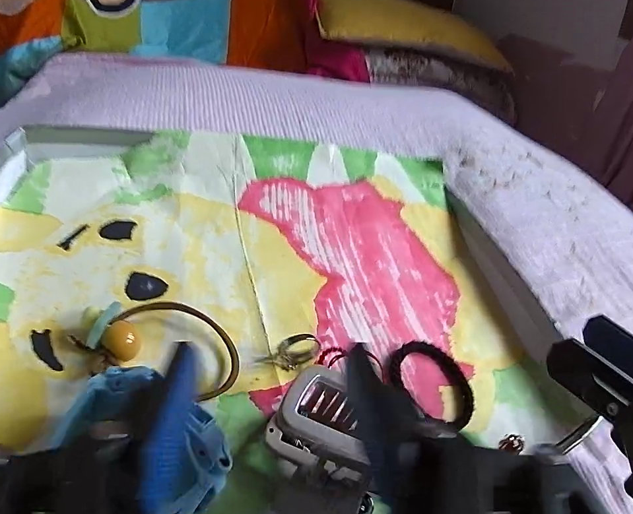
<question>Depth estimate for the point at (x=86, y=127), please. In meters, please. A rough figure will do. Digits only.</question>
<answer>0.23</answer>
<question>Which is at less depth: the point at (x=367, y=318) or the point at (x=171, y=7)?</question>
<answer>point at (x=367, y=318)</answer>
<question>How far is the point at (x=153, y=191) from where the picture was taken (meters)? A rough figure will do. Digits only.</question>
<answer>0.25</answer>
